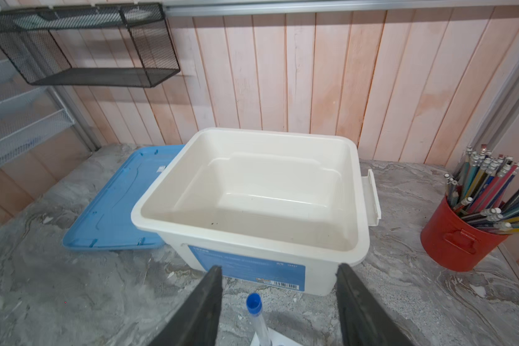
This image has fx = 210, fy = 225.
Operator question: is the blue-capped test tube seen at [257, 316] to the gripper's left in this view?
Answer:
Yes.
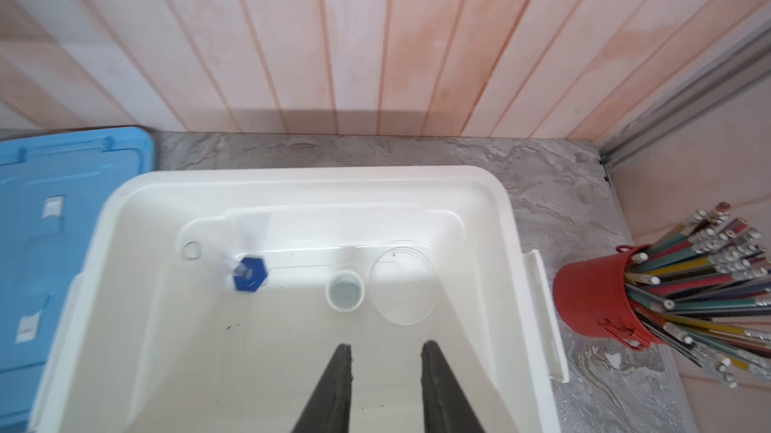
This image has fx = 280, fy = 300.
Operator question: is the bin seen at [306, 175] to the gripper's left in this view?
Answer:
Yes.
